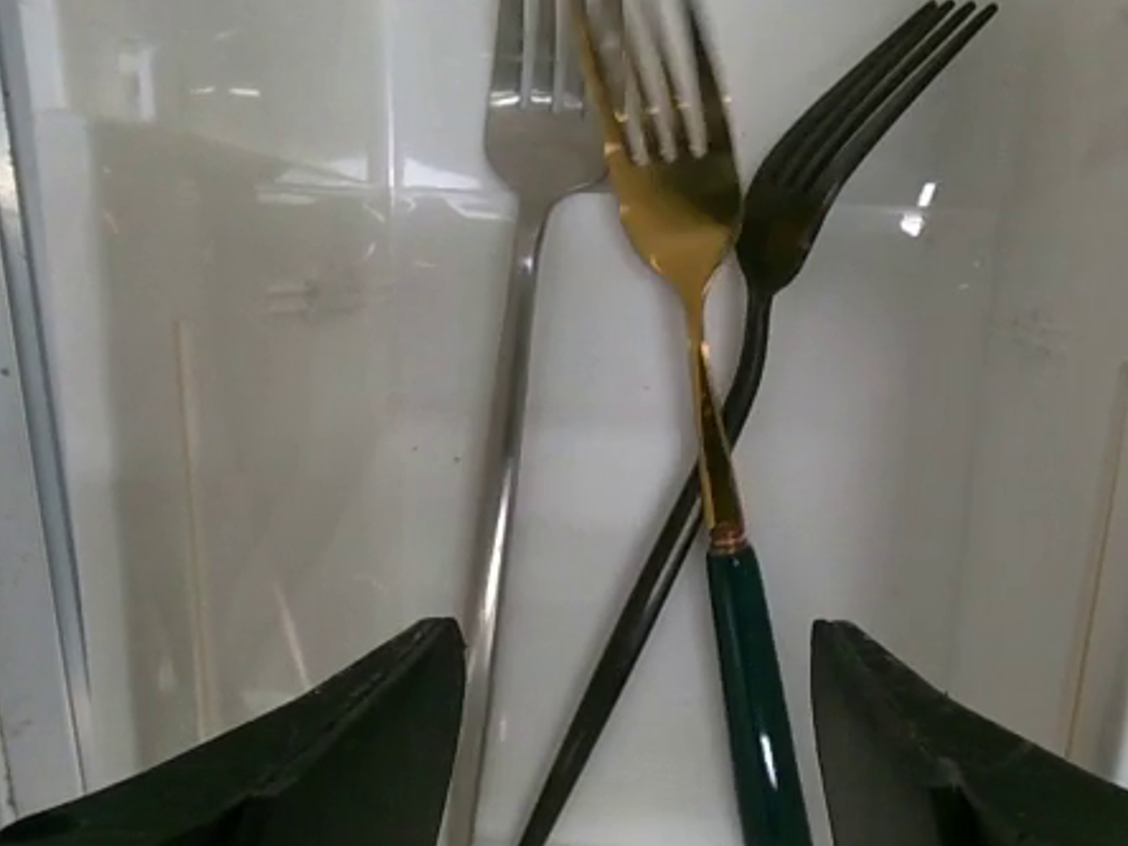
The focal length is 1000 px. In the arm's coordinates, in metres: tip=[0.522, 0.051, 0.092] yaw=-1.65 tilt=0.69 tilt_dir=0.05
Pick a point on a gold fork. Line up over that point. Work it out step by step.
Gold fork: pixel (679, 199)
Going straight down, the gripper lands at: (671, 552)
Offset right in the image ~ 0.002 m
Offset up in the image ~ 0.070 m
Image right, in the arm's axes = (cos(yaw), sin(yaw)) = (cos(-1.65), sin(-1.65)) = (-0.079, -0.997)
Image up, in the arm's axes = (-sin(yaw), cos(yaw)) = (0.997, -0.079)
Move = offset right * image right + offset up * image up = 0.002 * (-0.079, -0.997) + 0.070 * (0.997, -0.079) = (0.070, -0.008) m
Goal = tip + move = (0.522, 0.051) + (0.070, -0.008) = (0.592, 0.043) m
Distance to move = sqrt(0.070**2 + (-0.008)**2) = 0.070 m
Lined up before the move (within 0.02 m)? 0.070 >= 0.02, so no
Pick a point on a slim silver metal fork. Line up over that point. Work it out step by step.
Slim silver metal fork: pixel (544, 148)
Going straight down, the gripper lands at: (671, 552)
Offset right in the image ~ -0.023 m
Offset up in the image ~ 0.080 m
Image right, in the arm's axes = (cos(yaw), sin(yaw)) = (cos(-1.65), sin(-1.65)) = (-0.079, -0.997)
Image up, in the arm's axes = (-sin(yaw), cos(yaw)) = (0.997, -0.079)
Move = offset right * image right + offset up * image up = -0.023 * (-0.079, -0.997) + 0.080 * (0.997, -0.079) = (0.082, 0.017) m
Goal = tip + move = (0.522, 0.051) + (0.082, 0.017) = (0.604, 0.068) m
Distance to move = sqrt(0.082**2 + 0.017**2) = 0.084 m
Lined up before the move (within 0.02 m)? 0.084 >= 0.02, so no
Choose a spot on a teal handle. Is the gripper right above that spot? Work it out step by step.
Teal handle: pixel (776, 834)
Going straight down, the gripper lands at: (671, 552)
Offset right in the image ~ 0.023 m
Offset up in the image ~ -0.063 m
Image right, in the arm's axes = (cos(yaw), sin(yaw)) = (cos(-1.65), sin(-1.65)) = (-0.079, -0.997)
Image up, in the arm's axes = (-sin(yaw), cos(yaw)) = (0.997, -0.079)
Move = offset right * image right + offset up * image up = 0.023 * (-0.079, -0.997) + (-0.063) * (0.997, -0.079) = (-0.065, -0.018) m
Goal = tip + move = (0.522, 0.051) + (-0.065, -0.018) = (0.457, 0.033) m
Distance to move = sqrt((-0.065)**2 + (-0.018)**2) = 0.067 m
Lined up (within 0.02 m)? 0.067 >= 0.02, so no
